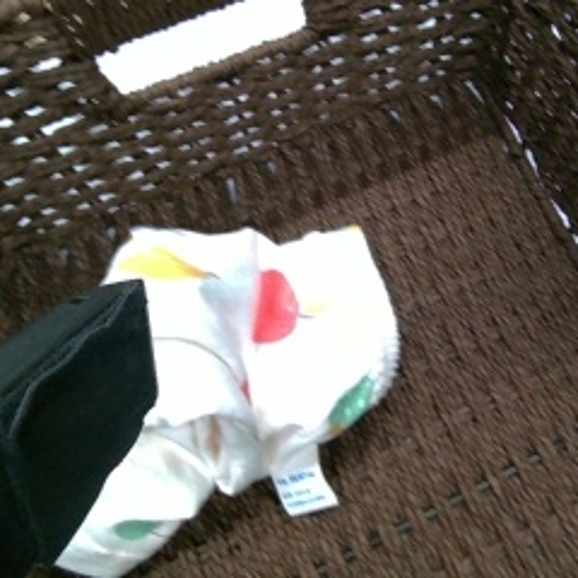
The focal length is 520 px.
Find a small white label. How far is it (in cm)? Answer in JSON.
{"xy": [304, 492], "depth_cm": 20.1}
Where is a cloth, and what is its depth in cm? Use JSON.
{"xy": [275, 331], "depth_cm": 20.0}
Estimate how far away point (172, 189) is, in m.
0.256
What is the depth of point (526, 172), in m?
0.256
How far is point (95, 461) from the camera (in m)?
0.073
